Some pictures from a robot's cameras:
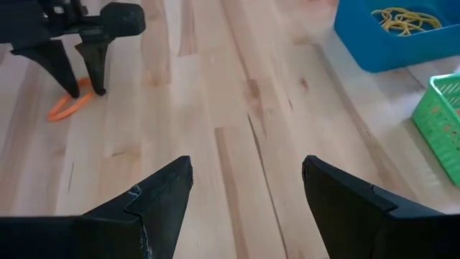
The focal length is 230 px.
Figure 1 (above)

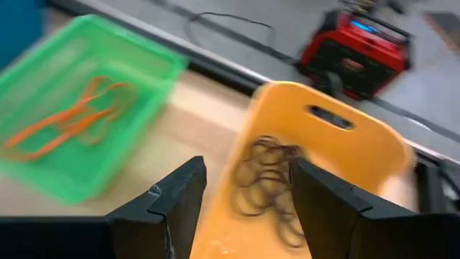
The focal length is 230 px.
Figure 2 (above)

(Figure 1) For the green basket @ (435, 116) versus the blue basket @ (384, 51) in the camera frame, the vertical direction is down.
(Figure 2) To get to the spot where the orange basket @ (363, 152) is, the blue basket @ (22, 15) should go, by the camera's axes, 0.339 m right, 0.137 m down and 0.012 m back.
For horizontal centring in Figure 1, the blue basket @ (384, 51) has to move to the left.
